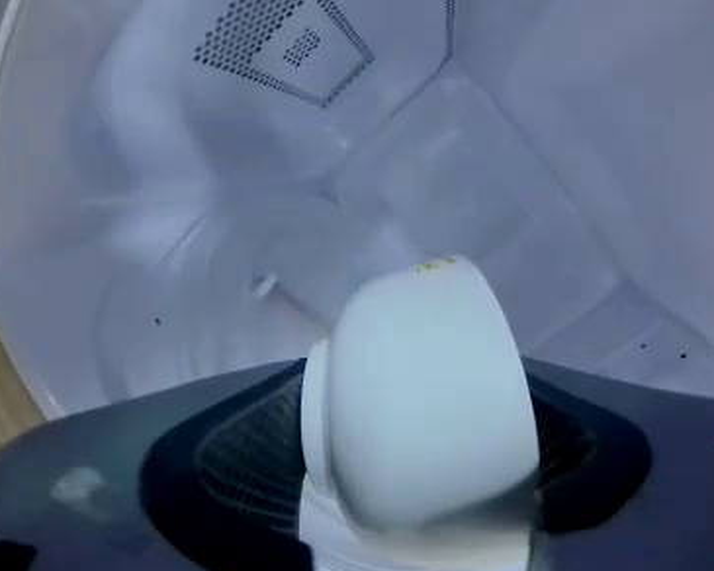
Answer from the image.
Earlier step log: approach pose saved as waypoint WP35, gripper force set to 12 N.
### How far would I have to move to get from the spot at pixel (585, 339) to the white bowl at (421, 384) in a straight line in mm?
269 mm

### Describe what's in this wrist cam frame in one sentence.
A white bowl with a small yellowish mark near its rim is tipped on its side at the dark gripper, in front of a pale, glossy, drum-like interior with a patch of perforations.

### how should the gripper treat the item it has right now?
Keep a steady, gentle grip and avoid knocking it against the walls, since it looks rigid and may be breakable.

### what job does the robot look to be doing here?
It seems to be moving a bowl into or out of a pale, drum-like container.

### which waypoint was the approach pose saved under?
The approach pose was saved as WP35.

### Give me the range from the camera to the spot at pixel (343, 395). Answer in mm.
80 mm

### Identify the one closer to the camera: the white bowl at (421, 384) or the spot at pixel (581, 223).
the white bowl at (421, 384)

